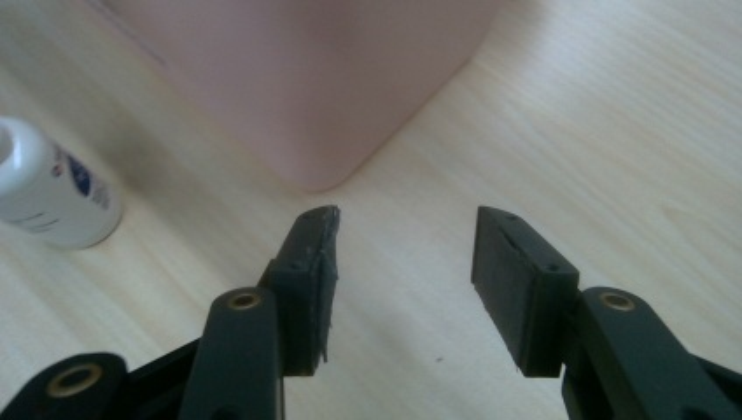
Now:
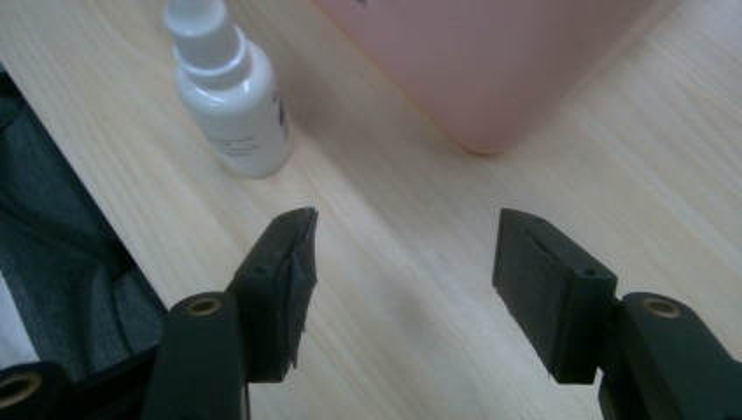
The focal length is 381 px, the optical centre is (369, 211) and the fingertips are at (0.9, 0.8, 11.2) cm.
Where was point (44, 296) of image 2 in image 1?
out of view
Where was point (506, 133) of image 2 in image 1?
[333, 167]
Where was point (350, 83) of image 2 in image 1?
[184, 139]
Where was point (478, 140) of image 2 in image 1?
[306, 179]
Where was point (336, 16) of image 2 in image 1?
[163, 77]
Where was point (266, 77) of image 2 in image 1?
[37, 152]
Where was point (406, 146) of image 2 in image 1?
[241, 193]
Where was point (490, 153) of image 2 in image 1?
[323, 189]
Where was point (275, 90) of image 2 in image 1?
[54, 163]
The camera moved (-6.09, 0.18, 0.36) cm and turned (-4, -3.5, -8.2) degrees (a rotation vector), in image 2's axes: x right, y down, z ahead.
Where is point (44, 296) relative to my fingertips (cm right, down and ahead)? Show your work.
Same point in image 1: out of view, so can't triangulate
Estimated depth ≈ 22.7 cm
Right of the camera ≈ -19.6 cm
Down from the camera ≈ 5.1 cm
From the fingertips = (right, down, depth) − fingertips = (-19.6, 5.1, 22.7) − (0.9, 0.8, 11.2) = (-20.5, 4.3, 11.5) cm
Is that point where the fingertips would close? no
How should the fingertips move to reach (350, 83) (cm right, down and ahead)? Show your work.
Same point in image 1: (184, 139)
Lens distortion: small
Corrected for the turn = (184, 139) rotated by (4, 3.5, 8.2) degrees = (223, 89)
Shift in x = 223 − 350 = -127 px
Pixels from centre = 223 − 369 = -146 px
Depth = (focal length × move right − pixels from centre × move ahead) / shift = (381 × (-6.09) − (-146) × 0.36) / (-127) = (-2320.29 − (-52.56)) / (-127) = -2267.73 / (-127) = 17.9 cm
Right of the camera = (x − centre x) × depth / focal length = (350 − 369) × 17.9 / 381 = -0.9 cm
Down from the camera = (y − centre y) × depth / focal length = (83 − 211) × 17.9 / 381 = -6.0 cm
From the fingertips = (right, down, depth) − fingertips = (-0.9, -6.0, 17.9) − (0.9, 0.8, 11.2) = (-1.8, -6.8, 6.7) cm
Is that point where the fingertips would close? no
